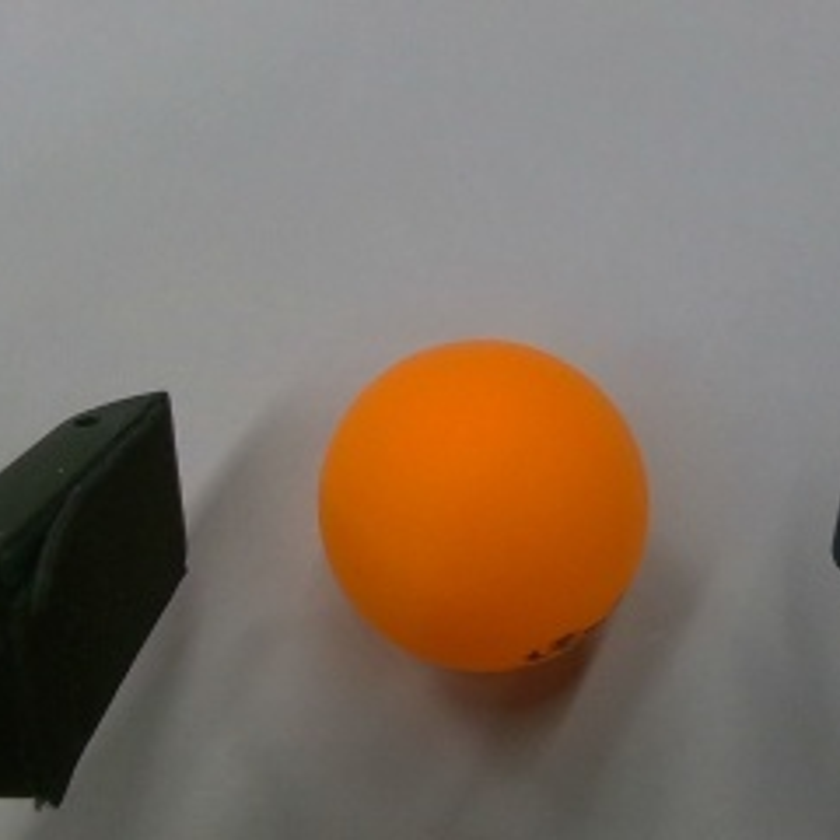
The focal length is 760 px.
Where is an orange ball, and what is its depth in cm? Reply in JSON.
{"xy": [484, 481], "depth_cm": 7.9}
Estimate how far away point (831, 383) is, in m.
0.131
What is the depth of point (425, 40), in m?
0.155
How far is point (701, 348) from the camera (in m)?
0.132
